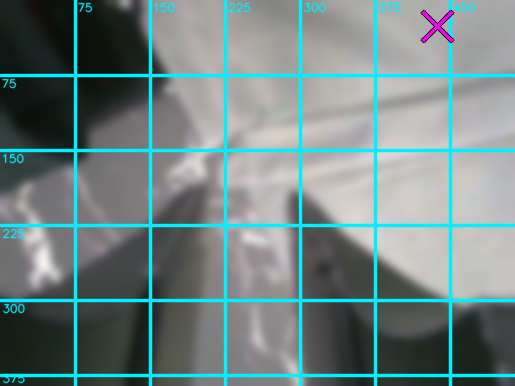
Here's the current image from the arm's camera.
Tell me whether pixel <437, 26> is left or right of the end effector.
right
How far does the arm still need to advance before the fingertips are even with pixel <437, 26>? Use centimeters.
6.6cm
